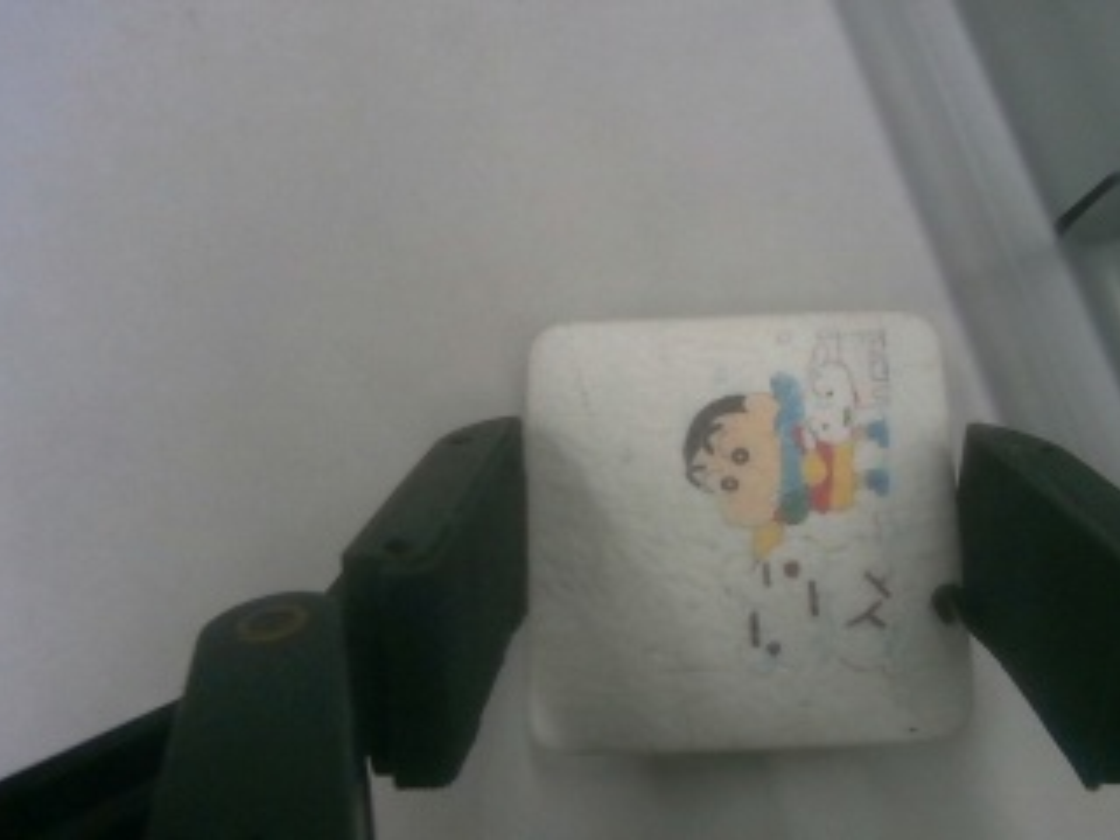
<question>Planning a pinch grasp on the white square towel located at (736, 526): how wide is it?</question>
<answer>0.049 m</answer>
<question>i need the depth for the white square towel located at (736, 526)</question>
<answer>0.086 m</answer>
